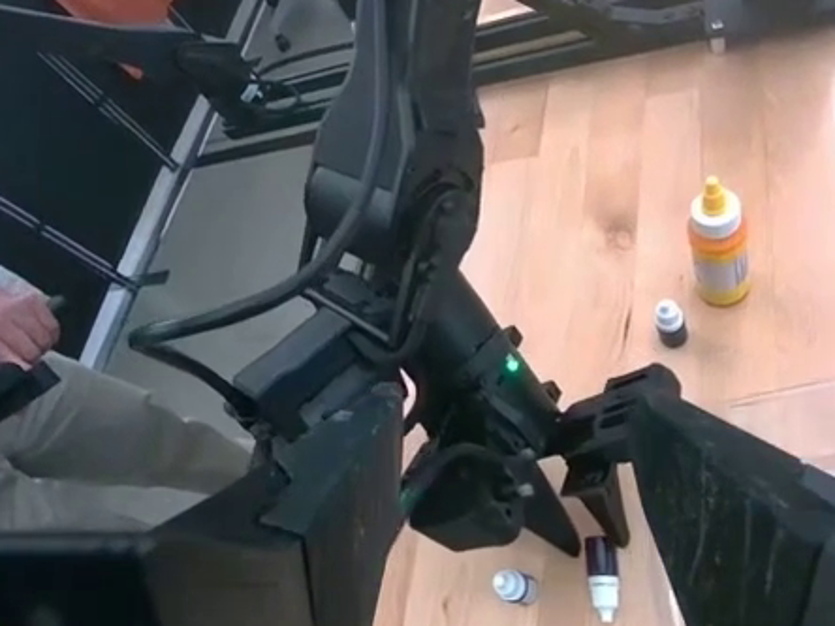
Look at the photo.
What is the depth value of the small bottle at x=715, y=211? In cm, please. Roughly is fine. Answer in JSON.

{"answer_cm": 35}

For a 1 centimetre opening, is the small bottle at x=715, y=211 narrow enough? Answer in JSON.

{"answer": false}

